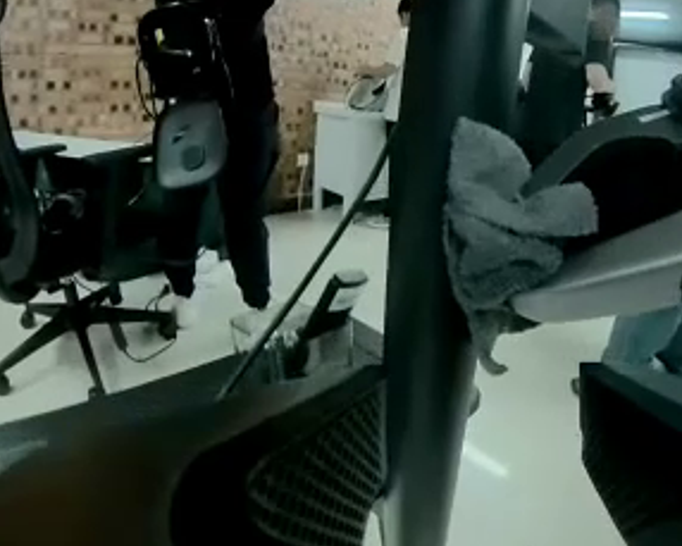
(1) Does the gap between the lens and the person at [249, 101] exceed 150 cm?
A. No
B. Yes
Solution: A
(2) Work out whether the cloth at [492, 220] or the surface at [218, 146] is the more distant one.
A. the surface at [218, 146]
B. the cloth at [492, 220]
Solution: A
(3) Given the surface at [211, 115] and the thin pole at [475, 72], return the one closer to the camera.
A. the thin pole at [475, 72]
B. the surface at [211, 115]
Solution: A
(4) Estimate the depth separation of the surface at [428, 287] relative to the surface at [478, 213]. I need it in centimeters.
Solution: 2.7 cm
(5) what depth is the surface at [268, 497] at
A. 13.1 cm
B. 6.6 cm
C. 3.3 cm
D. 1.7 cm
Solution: B
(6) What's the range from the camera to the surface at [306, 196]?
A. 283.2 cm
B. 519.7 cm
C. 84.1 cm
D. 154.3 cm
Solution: A
